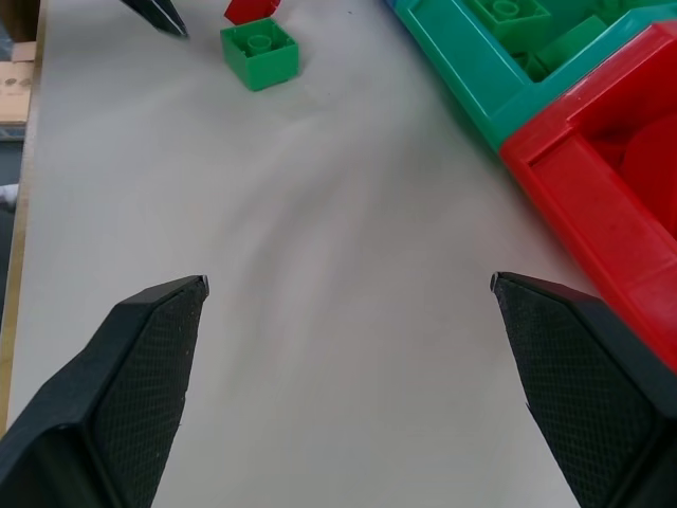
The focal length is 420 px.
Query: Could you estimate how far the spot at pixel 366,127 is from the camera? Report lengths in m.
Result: 0.217 m.
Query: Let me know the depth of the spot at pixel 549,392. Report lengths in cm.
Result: 7.7 cm.
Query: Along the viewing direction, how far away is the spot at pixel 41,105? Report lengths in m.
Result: 0.212 m.
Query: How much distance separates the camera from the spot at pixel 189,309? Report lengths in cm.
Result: 9.1 cm.
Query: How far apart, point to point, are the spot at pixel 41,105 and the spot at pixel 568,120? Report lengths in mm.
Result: 248 mm.
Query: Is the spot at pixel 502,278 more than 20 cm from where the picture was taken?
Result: No.
